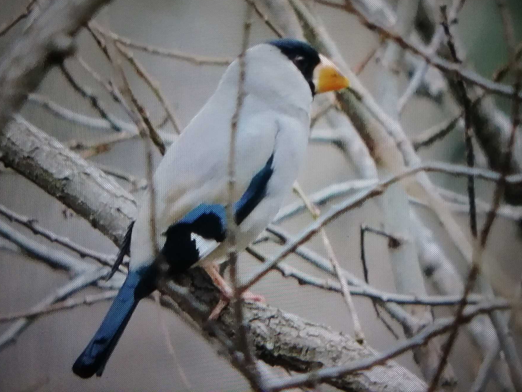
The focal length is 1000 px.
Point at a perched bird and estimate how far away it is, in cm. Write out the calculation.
Location: (209, 179)
Edge pixels: (79, 374), (313, 48)
Size in the image = sqrt((313 - 79)^2 + (374 - 48)^2) = 401 px
Real size ≈ 21.5 cm
Distance = focal length * real size / size in the image = 1000 * 21.5 / 401 = 53.6 cm
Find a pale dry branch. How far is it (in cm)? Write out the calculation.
Location: (335, 266)
Edge pixels: (297, 182), (363, 342)
Size in the image = sqrt((363 - 297)^2 + (342 - 182)^2) = 173 px
Real size ≈ 9.2 cm
Distance = focal length * real size / size in the image = 1000 * 9.2 / 173 = 53.2 cm
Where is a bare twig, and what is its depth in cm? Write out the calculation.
Location: (467, 124)
Edge pixels: (445, 7), (476, 237)
Size in the image = sqrt((476 - 445)^2 + (237 - 7)^2) = 232 px
Real size ≈ 11.5 cm
Distance = focal length * real size / size in the image = 1000 * 11.5 / 232 = 49.6 cm
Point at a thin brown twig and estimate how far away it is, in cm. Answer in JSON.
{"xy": [230, 215], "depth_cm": 43.0}
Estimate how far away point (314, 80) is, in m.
0.57
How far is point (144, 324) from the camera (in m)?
0.55
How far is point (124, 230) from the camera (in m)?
0.55
